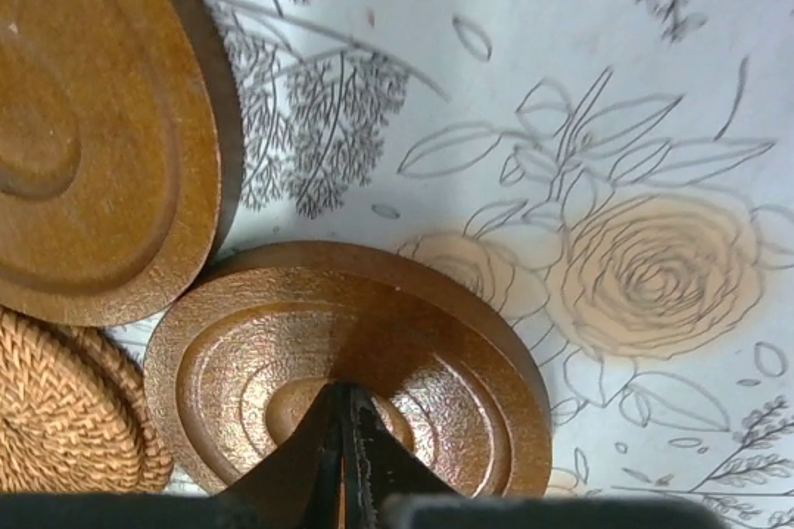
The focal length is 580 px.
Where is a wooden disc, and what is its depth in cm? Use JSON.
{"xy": [293, 317], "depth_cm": 13.1}
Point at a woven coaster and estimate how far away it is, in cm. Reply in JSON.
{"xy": [3, 398], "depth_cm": 18.0}
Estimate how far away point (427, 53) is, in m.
0.10
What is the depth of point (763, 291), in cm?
11.0
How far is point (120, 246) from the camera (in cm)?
13.4
